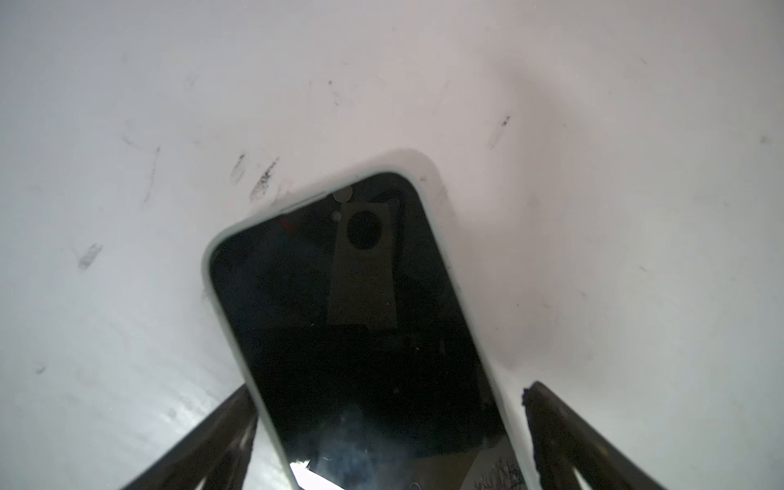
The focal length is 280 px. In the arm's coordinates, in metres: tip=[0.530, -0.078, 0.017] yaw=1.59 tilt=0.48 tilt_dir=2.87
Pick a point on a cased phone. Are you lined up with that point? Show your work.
Cased phone: pixel (361, 318)
Spot straight below the gripper: (390, 395)
Offset right in the picture ~ -0.011 m
Offset up in the picture ~ 0.025 m
Picture right, in the arm's axes = (cos(yaw), sin(yaw)) = (cos(1.59), sin(1.59)) = (-0.019, 1.000)
Picture up, in the arm's axes = (-sin(yaw), cos(yaw)) = (-1.000, -0.019)
Move = offset right * picture right + offset up * picture up = -0.011 * (-0.019, 1.000) + 0.025 * (-1.000, -0.019) = (-0.025, -0.011) m
Goal = tip + move = (0.530, -0.078) + (-0.025, -0.011) = (0.505, -0.089) m
Length of the move = sqrt((-0.025)**2 + (-0.011)**2) = 0.027 m
Lined up (within 0.02 m)? 0.027 >= 0.02, so no
